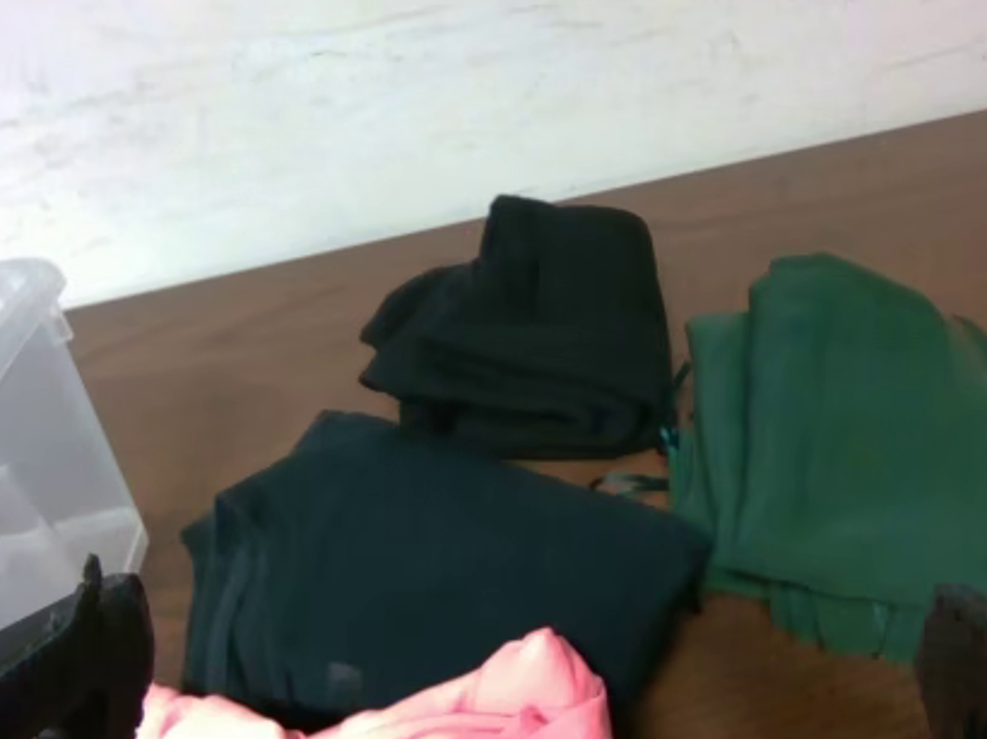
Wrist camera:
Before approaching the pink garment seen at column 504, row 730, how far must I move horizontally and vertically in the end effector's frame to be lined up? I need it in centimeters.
Shift 0.8 cm left and 10.5 cm down.

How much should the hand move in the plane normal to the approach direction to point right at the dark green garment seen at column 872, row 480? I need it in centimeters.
Move 11.4 cm right and 7.5 cm down.

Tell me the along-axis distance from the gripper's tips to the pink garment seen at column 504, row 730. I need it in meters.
Around 0.075 m forward.

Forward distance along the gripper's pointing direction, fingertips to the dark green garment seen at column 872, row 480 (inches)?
The dark green garment seen at column 872, row 480: 5.9 in.

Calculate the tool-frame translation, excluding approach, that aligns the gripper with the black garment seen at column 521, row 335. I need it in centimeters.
You'd move 0.7 cm left and 6.8 cm down.

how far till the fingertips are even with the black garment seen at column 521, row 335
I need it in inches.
10.1 in or so.

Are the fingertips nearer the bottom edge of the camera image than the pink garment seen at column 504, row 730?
No.

